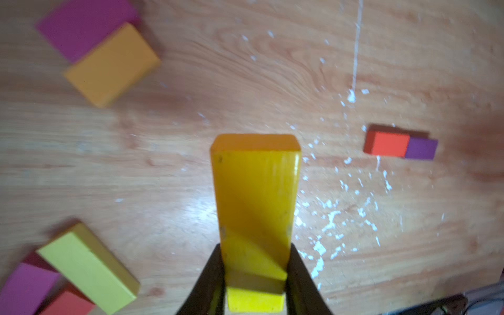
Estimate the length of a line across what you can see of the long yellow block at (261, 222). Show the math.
Physical size ≈ 3.0 cm
Edges: (218, 222), (293, 223)
Size in the image = sqrt((293 - 218)^2 + (223 - 222)^2) = 75 px
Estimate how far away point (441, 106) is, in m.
0.26
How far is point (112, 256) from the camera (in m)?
0.18
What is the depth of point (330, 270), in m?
0.27
